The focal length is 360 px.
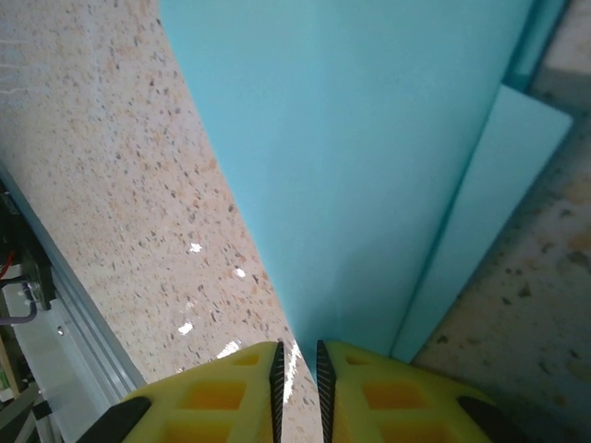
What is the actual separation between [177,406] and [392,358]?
4.4cm

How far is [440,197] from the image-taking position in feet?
0.20

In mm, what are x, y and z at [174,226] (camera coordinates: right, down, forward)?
(-46, 1, 136)

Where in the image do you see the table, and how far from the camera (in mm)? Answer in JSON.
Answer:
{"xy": [120, 185], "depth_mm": 163}

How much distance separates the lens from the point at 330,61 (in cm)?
7.0

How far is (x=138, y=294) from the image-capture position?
0.19m

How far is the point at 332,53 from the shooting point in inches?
2.71

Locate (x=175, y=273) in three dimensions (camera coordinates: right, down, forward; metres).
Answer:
(-0.049, 0.020, 0.147)

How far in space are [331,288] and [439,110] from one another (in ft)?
0.15

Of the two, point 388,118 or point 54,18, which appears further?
point 54,18

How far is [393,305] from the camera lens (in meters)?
0.07

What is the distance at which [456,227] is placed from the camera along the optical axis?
61 millimetres

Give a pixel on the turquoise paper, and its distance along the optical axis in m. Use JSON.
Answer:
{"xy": [369, 139], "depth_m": 0.068}

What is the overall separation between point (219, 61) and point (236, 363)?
0.07 m

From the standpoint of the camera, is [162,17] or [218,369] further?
[162,17]

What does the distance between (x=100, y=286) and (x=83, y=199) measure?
0.06 metres

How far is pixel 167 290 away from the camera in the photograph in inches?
6.19

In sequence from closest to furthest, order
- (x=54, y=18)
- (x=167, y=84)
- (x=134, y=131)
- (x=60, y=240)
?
1. (x=167, y=84)
2. (x=134, y=131)
3. (x=54, y=18)
4. (x=60, y=240)

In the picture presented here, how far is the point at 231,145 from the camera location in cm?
9.9
